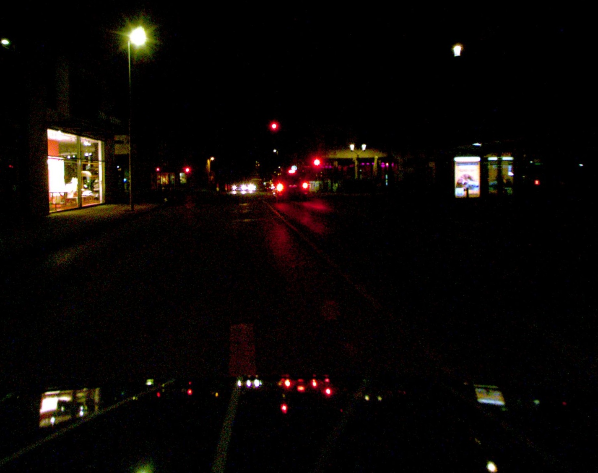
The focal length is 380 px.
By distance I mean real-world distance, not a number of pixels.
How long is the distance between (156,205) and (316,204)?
9132 millimetres

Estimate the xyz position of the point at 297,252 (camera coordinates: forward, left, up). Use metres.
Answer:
(8.54, 0.08, -0.32)

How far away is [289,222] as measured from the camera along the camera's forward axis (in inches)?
542

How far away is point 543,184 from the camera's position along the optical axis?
15.6 metres

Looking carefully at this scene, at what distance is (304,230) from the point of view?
11899mm

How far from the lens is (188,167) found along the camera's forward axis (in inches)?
1902

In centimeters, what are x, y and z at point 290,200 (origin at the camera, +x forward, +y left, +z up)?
(2503, 67, 234)

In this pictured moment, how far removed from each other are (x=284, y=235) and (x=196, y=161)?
44.5m

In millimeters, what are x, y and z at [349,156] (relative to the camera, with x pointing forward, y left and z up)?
(38761, -4768, 8062)

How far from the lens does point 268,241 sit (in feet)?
32.8

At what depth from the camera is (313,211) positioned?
1757cm

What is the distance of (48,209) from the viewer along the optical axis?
14.1m

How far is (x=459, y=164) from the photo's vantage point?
1876 centimetres

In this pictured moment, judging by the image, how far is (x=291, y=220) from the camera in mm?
14540
